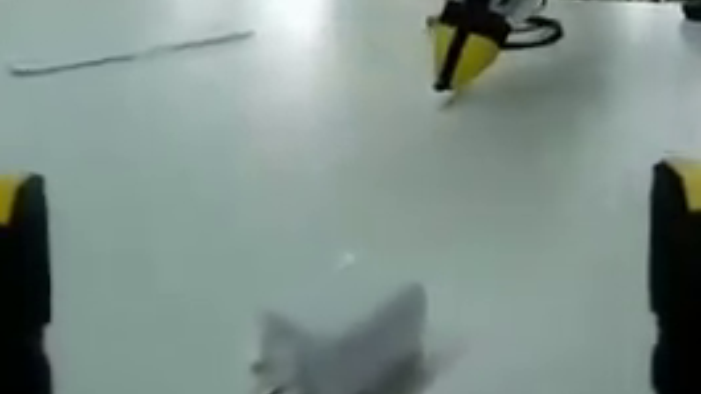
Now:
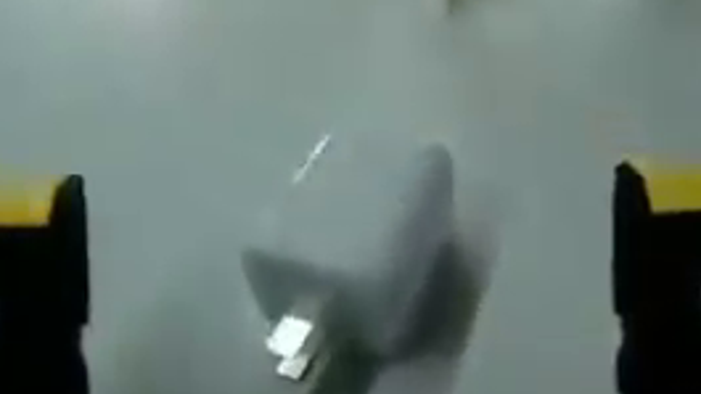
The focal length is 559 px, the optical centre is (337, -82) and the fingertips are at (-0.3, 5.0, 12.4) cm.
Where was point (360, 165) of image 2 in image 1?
[357, 279]
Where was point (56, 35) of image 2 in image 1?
[192, 141]
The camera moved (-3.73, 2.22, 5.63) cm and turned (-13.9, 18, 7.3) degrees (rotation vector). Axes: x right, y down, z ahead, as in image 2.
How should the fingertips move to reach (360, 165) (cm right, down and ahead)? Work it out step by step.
Same point in image 1: (357, 279)
Lens distortion: too large to triangulate
Depth ≈ 11.4 cm
Right of the camera ≈ 0.5 cm
Down from the camera ≈ 5.4 cm
Offset = (right, down, depth) - fingertips = (0.5, 5.4, 11.4) - (-0.3, 5.0, 12.4) = (0.8, 0.4, -1.0) cm
Between the fingers? yes
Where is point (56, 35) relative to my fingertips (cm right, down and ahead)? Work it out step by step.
Same point in image 1: (192, 141)
Lens distortion: too large to triangulate
Depth ≈ 27.5 cm
Right of the camera ≈ -15.4 cm
Down from the camera ≈ 6.4 cm
Offset = (right, down, depth) - fingertips = (-15.4, 6.4, 27.5) - (-0.3, 5.0, 12.4) = (-15.1, 1.4, 15.1) cm
Between the fingers? no
